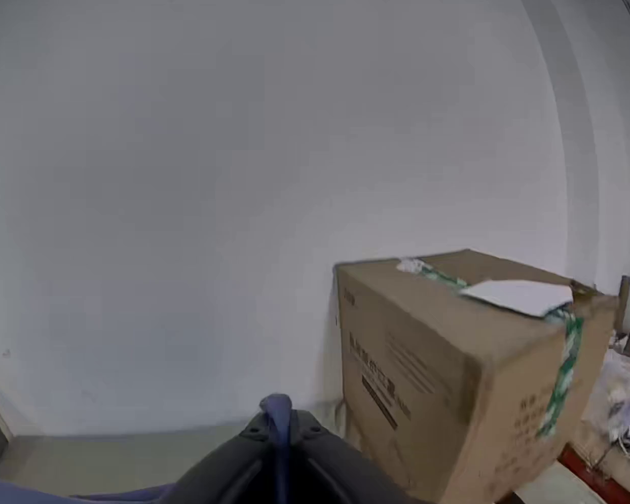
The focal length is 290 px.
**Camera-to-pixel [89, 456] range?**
23.5 inches

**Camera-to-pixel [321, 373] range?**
36.6 inches

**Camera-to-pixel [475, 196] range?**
38.4 inches

